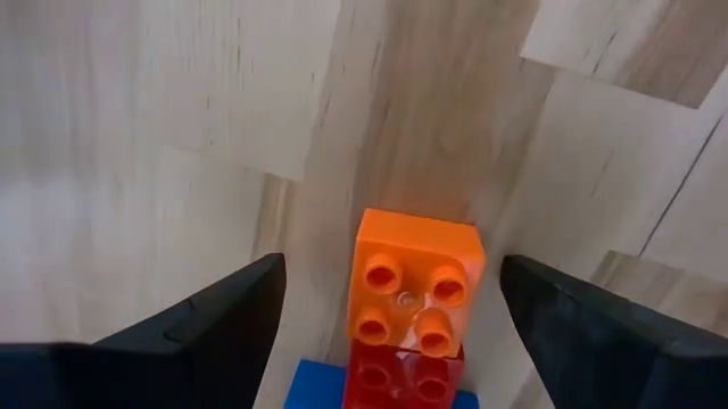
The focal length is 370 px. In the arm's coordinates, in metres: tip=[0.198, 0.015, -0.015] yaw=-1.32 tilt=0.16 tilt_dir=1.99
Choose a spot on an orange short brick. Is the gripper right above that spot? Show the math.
Orange short brick: at (415, 278)
Spot straight below the gripper: (400, 271)
Error right in the image ~ 0.004 m
Error up in the image ~ 0.009 m
Image right, in the arm's axes = (cos(yaw), sin(yaw)) = (cos(-1.32), sin(-1.32)) = (0.248, -0.969)
Image up, in the arm's axes = (-sin(yaw), cos(yaw)) = (0.969, 0.248)
Move = error right * image right + error up * image up = 0.004 * (0.248, -0.969) + 0.009 * (0.969, 0.248) = (0.010, -0.002) m
Target = tip + move = (0.198, 0.015) + (0.010, -0.002) = (0.208, 0.013) m
Length of the move = sqrt(0.010**2 + (-0.002)**2) = 0.010 m
Lined up (within 0.02 m)? 0.010 < 0.02, so yes
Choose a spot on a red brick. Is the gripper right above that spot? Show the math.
Red brick: at (405, 375)
Spot straight below the gripper: (400, 271)
Error right in the image ~ 0.004 m
Error up in the image ~ -0.023 m
Image right, in the arm's axes = (cos(yaw), sin(yaw)) = (cos(-1.32), sin(-1.32)) = (0.248, -0.969)
Image up, in the arm's axes = (-sin(yaw), cos(yaw)) = (0.969, 0.248)
Move = error right * image right + error up * image up = 0.004 * (0.248, -0.969) + (-0.023) * (0.969, 0.248) = (-0.021, -0.010) m
Target = tip + move = (0.198, 0.015) + (-0.021, -0.010) = (0.177, 0.005) m
Length of the move = sqrt((-0.021)**2 + (-0.010)**2) = 0.023 m
Lined up (within 0.02 m)? 0.023 >= 0.02, so no
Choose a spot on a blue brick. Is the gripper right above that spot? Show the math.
Blue brick: at (313, 387)
Spot straight below the gripper: (400, 271)
Error right in the image ~ -0.028 m
Error up in the image ~ -0.043 m
Image right, in the arm's axes = (cos(yaw), sin(yaw)) = (cos(-1.32), sin(-1.32)) = (0.248, -0.969)
Image up, in the arm's axes = (-sin(yaw), cos(yaw)) = (0.969, 0.248)
Move = error right * image right + error up * image up = -0.028 * (0.248, -0.969) + (-0.043) * (0.969, 0.248) = (-0.049, 0.016) m
Target = tip + move = (0.198, 0.015) + (-0.049, 0.016) = (0.149, 0.031) m
Length of the move = sqrt((-0.049)**2 + 0.016**2) = 0.052 m
Lined up (within 0.02 m)? 0.052 >= 0.02, so no
